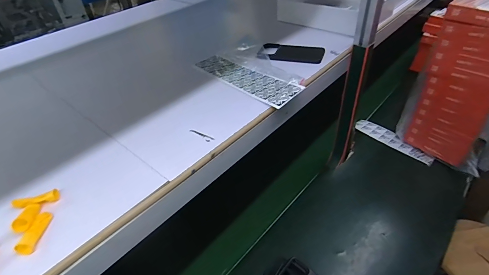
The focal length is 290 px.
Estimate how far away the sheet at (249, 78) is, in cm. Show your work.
Edge pixels: (195, 63), (293, 98)
Physical size: about 24.0 cm
Apparent size = sqrt((293 - 195)^2 + (98 - 63)^2) = 104 px
Depth = focal length * physical size / apparent size = 290 * 24.0 / 104 = 66.9 cm
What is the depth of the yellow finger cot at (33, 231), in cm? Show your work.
Edge pixels: (49, 212), (19, 254)
Physical size: about 6.8 cm
Apparent size = sqrt((49 - 19)^2 + (254 - 212)^2) = 52 px
Depth = focal length * physical size / apparent size = 290 * 6.8 / 52 = 37.9 cm
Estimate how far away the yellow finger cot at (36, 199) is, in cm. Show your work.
Edge pixels: (12, 206), (60, 193)
Physical size: about 7.2 cm
Apparent size = sqrt((60 - 12)^2 + (206 - 193)^2) = 50 px
Depth = focal length * physical size / apparent size = 290 * 7.2 / 50 = 41.8 cm
